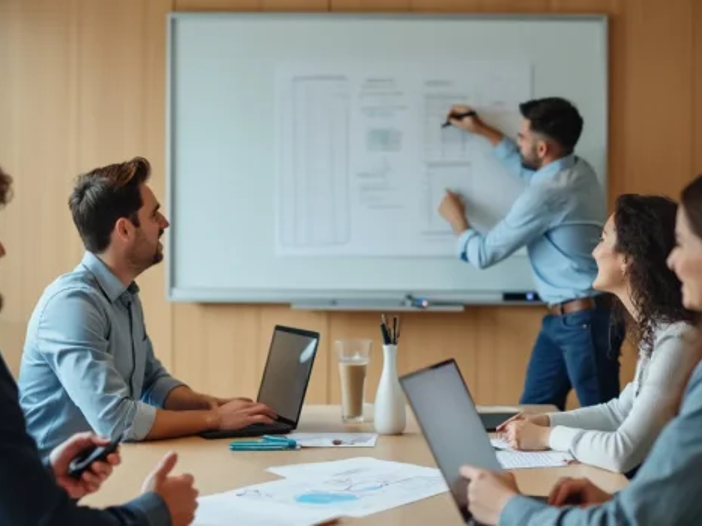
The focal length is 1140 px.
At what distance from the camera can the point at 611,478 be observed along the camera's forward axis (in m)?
2.14

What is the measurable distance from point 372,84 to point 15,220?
1415 mm

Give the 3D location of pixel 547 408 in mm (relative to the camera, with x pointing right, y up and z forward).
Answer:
(505, -372, 2936)

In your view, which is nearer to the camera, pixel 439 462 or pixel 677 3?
pixel 439 462

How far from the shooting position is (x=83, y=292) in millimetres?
2483

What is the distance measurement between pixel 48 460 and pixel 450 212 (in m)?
2.50

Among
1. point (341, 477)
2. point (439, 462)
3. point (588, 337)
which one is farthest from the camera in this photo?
point (588, 337)

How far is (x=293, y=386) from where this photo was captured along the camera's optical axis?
2.60 m

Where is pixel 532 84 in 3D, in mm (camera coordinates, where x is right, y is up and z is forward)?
(656, 643, 4126)

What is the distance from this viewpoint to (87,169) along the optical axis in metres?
4.24

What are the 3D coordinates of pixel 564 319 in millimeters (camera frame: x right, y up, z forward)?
(704, -186, 3773)

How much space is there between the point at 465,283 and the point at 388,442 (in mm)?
1758

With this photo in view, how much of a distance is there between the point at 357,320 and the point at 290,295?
0.26 meters

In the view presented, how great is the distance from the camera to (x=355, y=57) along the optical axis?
163 inches

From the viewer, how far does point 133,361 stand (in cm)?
268

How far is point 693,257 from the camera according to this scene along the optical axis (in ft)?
5.08

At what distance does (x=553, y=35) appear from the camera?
411 cm

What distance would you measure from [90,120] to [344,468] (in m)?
2.45

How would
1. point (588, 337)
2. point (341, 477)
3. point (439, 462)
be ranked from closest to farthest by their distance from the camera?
point (439, 462) < point (341, 477) < point (588, 337)

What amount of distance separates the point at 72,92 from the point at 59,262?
0.63 m

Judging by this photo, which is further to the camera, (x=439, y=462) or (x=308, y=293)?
(x=308, y=293)

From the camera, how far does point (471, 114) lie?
410 centimetres

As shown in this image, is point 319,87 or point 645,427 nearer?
point 645,427
